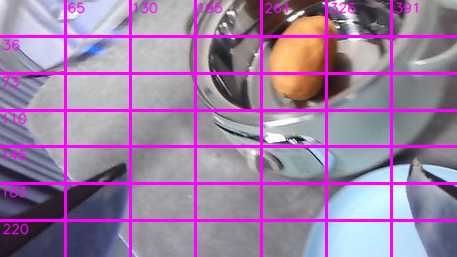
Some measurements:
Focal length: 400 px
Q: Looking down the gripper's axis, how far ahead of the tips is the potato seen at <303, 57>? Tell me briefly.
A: 25.8 cm from the fingertips.
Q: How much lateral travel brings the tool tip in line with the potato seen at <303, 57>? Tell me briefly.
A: It's 3.3 cm right.
